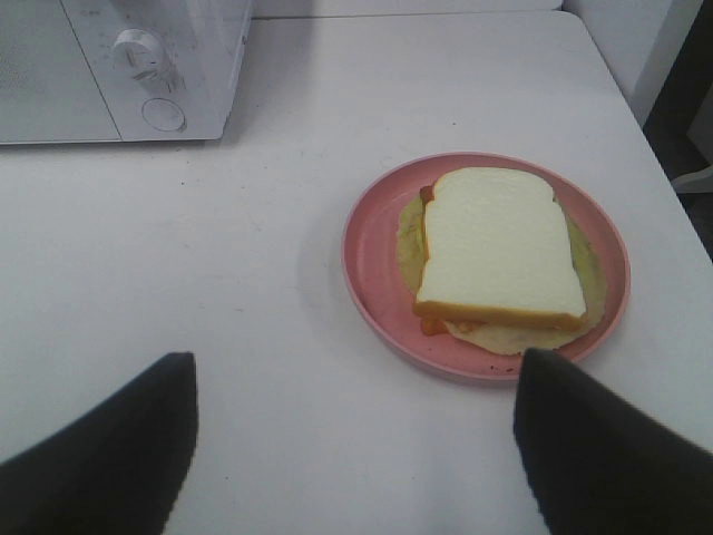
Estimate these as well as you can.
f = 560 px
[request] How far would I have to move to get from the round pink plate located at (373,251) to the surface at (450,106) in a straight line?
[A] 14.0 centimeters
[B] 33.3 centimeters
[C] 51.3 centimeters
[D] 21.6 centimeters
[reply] [D] 21.6 centimeters
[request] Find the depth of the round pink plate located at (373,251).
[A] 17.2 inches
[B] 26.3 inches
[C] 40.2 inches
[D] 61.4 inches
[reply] [A] 17.2 inches
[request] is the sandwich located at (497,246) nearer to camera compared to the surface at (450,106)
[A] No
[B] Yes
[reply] [B] Yes
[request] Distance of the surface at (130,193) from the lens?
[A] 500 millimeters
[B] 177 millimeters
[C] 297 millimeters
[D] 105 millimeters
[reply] [A] 500 millimeters
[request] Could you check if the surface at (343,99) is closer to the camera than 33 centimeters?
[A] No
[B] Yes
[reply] [A] No
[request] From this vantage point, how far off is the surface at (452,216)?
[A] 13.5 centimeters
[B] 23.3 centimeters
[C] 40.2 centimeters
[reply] [C] 40.2 centimeters
